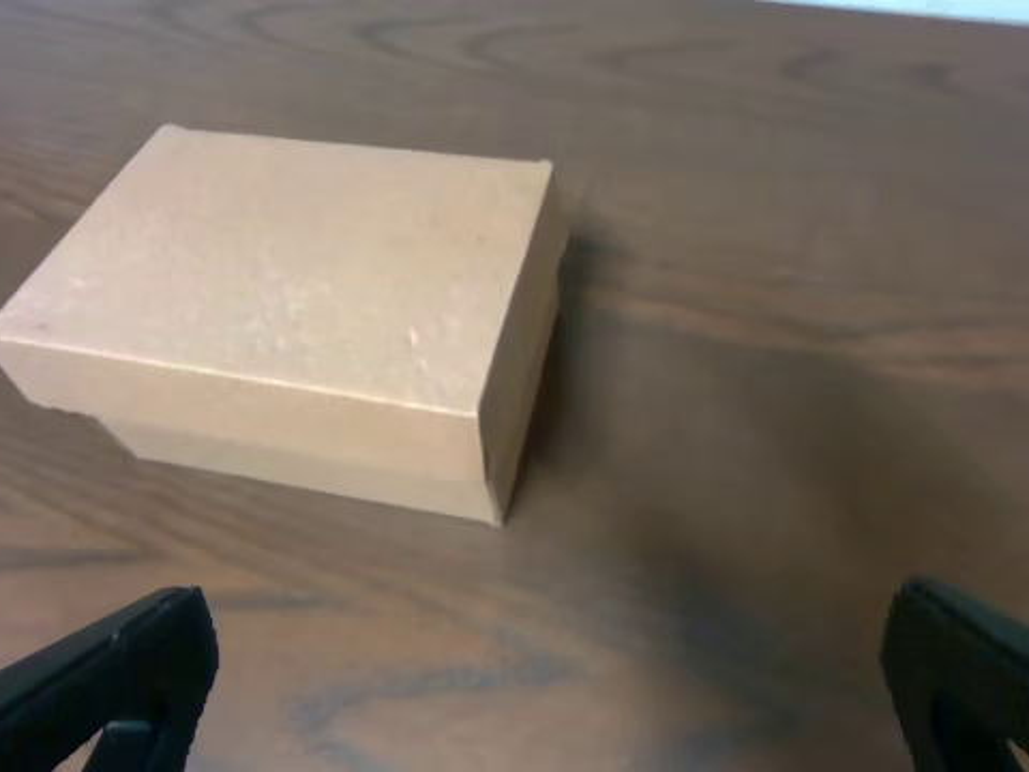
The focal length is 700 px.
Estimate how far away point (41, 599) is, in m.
0.309
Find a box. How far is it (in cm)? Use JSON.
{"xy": [284, 309], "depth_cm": 25.9}
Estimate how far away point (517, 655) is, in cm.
28.8
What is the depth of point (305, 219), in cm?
28.5
